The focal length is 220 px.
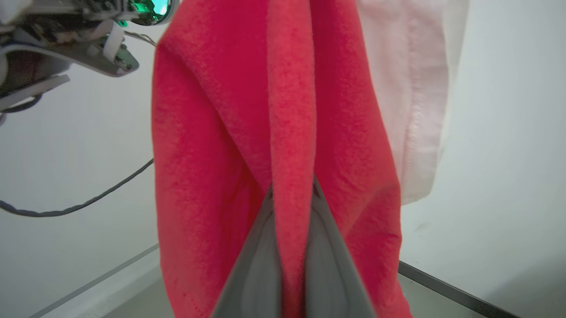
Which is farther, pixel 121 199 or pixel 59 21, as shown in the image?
pixel 121 199

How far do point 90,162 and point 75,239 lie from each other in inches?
7.69

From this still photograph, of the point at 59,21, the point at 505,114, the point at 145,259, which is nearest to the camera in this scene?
the point at 59,21

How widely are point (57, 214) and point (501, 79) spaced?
0.972 metres

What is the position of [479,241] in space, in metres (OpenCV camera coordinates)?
(0.435, 0.192, 0.469)

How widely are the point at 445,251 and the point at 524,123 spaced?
1.090 feet

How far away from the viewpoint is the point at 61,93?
1.514 feet

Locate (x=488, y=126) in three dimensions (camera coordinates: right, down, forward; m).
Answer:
(0.388, -0.056, 0.401)

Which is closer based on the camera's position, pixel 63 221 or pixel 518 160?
pixel 518 160

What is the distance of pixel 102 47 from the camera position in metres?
0.129

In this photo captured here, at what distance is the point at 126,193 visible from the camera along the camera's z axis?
1.853ft

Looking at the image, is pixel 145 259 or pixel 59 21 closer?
pixel 59 21

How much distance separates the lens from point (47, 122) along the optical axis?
456 millimetres

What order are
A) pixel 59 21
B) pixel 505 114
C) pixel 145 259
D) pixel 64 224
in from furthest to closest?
pixel 145 259 → pixel 64 224 → pixel 505 114 → pixel 59 21

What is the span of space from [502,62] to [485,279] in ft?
1.547

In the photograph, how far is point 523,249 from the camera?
16.40 inches

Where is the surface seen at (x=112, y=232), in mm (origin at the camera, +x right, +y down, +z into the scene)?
(-448, 204, 560)

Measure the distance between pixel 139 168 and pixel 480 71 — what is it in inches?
31.03

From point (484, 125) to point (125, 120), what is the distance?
786mm

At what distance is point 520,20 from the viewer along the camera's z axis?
0.330m

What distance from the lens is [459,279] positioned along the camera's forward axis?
52.1 centimetres

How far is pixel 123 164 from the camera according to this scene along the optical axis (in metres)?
0.545

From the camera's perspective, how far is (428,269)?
1.867ft
